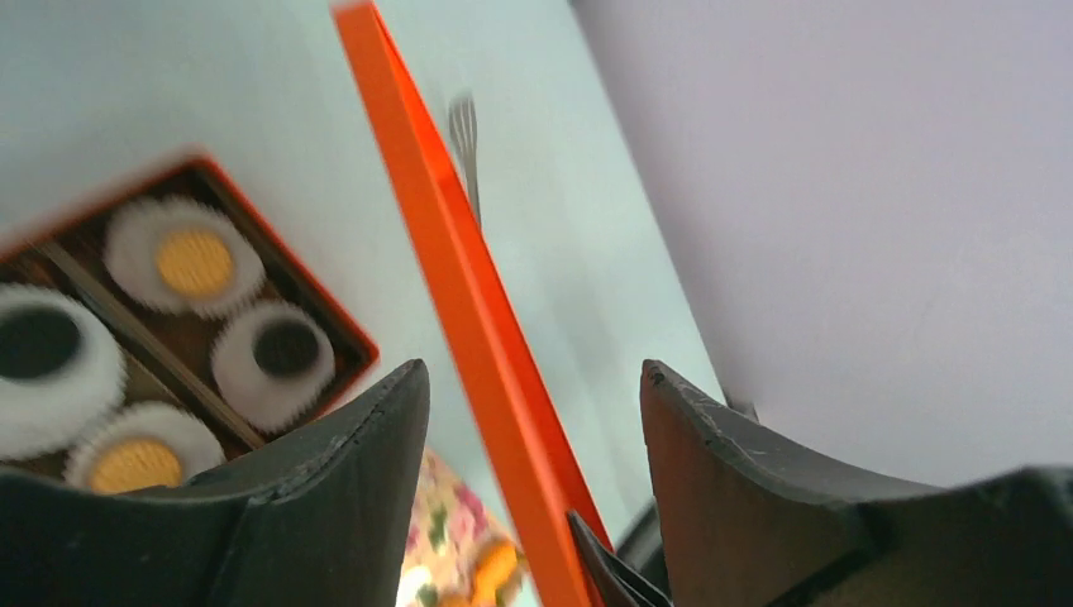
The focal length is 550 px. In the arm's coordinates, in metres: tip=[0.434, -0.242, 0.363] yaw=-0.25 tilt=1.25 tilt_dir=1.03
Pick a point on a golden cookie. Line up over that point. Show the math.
Golden cookie: pixel (195, 264)
Where the gripper would land: (246, 420)
Error right in the image ≈ -0.043 m
Error up in the image ≈ 0.110 m
Image right, in the arm's axes = (cos(yaw), sin(yaw)) = (cos(-0.25), sin(-0.25)) = (0.969, -0.247)
Image up, in the arm's axes = (-sin(yaw), cos(yaw)) = (0.247, 0.969)
Move = error right × image right + error up × image up = -0.043 × (0.969, -0.247) + 0.110 × (0.247, 0.969) = (-0.014, 0.117) m
New position = tip + move = (0.434, -0.242) + (-0.014, 0.117) = (0.420, -0.125) m
Length of the move = √((-0.014)² + 0.117²) = 0.118 m
Already lined up (within 0.02 m)? 0.118 ≥ 0.02, so no
